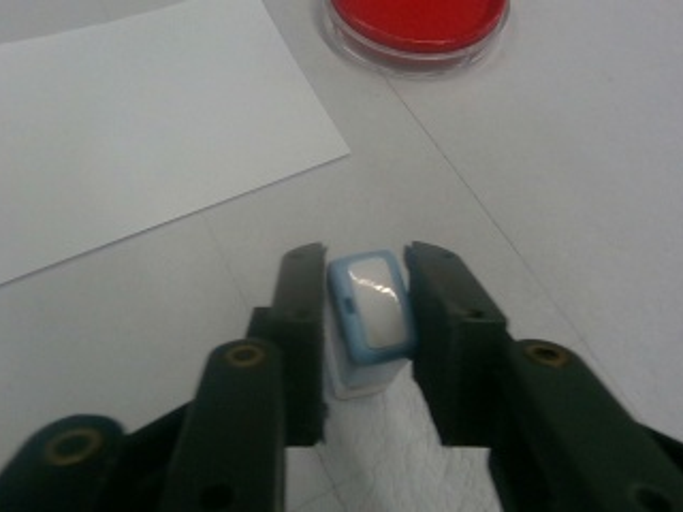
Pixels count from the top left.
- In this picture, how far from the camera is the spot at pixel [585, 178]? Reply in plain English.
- Estimated at 180 mm.
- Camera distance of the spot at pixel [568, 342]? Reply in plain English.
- It's about 153 mm away.
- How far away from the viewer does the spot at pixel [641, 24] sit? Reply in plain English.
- It's about 217 mm away.
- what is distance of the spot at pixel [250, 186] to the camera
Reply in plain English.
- 169 mm, roughly.
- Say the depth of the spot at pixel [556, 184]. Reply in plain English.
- 178 mm, roughly.
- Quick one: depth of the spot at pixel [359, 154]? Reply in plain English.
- Depth: 177 mm.
